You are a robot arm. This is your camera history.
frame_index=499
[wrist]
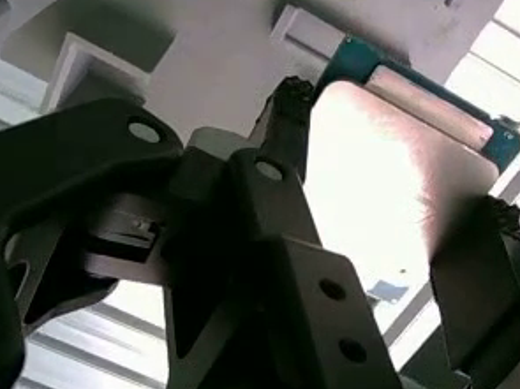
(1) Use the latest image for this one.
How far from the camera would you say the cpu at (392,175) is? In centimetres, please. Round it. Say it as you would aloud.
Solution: Fourteen centimetres.
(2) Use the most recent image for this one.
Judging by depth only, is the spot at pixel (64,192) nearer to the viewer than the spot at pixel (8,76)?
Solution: Yes.
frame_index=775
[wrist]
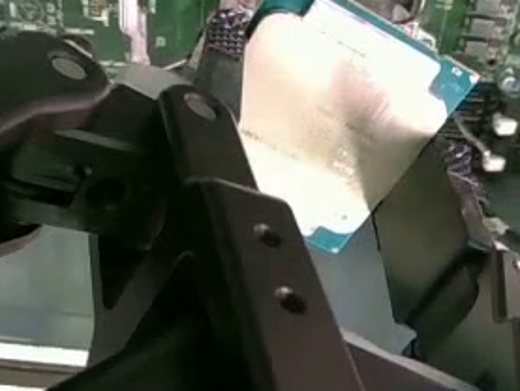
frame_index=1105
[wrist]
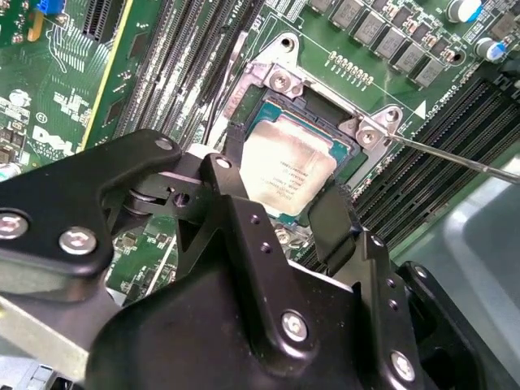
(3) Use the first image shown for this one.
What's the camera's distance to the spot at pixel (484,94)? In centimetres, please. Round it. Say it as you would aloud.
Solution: Thirty centimetres.
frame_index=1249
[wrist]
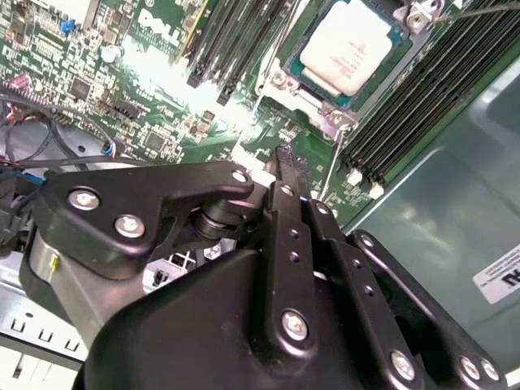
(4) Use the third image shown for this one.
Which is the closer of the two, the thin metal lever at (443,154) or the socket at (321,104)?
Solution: The thin metal lever.
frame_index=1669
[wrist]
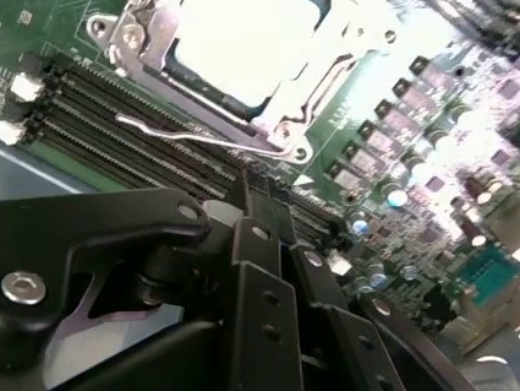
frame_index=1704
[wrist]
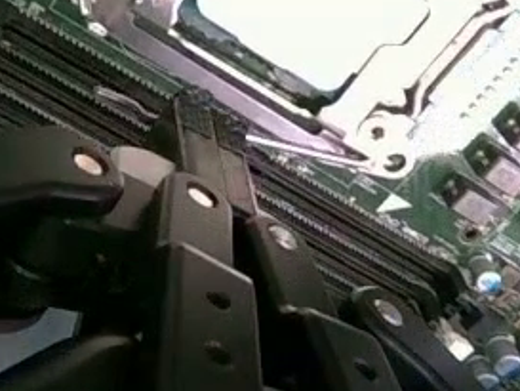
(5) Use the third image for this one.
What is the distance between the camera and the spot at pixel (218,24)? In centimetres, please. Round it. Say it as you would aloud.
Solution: Thirteen centimetres.
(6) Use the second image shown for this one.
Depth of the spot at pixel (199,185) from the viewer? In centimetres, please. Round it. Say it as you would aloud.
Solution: Nine centimetres.
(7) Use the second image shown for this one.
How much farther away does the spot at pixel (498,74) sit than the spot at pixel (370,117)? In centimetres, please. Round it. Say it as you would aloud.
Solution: Nineteen centimetres.
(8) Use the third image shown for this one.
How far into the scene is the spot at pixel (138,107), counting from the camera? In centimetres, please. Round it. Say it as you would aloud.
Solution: Fourteen centimetres.
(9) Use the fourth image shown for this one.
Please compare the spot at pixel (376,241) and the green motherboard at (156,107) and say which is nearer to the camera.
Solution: The spot at pixel (376,241).
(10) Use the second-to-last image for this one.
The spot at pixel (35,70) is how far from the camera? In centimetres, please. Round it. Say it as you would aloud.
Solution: Seventeen centimetres.
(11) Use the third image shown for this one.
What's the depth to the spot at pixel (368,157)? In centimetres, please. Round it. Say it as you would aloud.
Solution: Fifteen centimetres.
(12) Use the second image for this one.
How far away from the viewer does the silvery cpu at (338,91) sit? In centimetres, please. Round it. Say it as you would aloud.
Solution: Fourteen centimetres.
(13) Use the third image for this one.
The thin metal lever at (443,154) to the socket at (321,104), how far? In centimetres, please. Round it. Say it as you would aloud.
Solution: Five centimetres.
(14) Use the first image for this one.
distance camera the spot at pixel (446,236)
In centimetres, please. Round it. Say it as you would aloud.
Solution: Fifteen centimetres.
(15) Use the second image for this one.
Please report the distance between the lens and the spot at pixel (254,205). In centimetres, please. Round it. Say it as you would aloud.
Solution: Nine centimetres.
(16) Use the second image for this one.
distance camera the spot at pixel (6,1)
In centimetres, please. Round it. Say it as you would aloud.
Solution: Thirty-three centimetres.
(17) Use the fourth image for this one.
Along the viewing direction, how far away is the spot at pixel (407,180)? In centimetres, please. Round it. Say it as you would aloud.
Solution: Twenty-three centimetres.
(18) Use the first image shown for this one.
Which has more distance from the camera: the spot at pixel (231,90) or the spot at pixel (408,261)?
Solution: The spot at pixel (231,90).
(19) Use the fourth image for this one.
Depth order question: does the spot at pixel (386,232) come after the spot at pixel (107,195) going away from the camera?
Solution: Yes.
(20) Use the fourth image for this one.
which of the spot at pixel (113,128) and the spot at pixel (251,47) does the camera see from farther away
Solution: The spot at pixel (113,128).
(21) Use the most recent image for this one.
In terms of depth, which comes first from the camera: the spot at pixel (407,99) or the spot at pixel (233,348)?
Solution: The spot at pixel (233,348).
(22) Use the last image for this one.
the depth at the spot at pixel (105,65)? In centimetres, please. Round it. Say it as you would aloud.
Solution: Seventeen centimetres.
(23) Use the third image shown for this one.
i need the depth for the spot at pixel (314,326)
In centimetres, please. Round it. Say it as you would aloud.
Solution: Six centimetres.
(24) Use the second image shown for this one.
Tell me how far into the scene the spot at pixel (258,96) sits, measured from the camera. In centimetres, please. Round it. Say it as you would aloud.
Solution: Fourteen centimetres.
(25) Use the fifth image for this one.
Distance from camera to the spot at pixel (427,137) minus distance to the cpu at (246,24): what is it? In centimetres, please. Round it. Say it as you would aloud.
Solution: Three centimetres.
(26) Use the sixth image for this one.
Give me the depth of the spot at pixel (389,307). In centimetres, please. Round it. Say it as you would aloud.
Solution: Twelve centimetres.
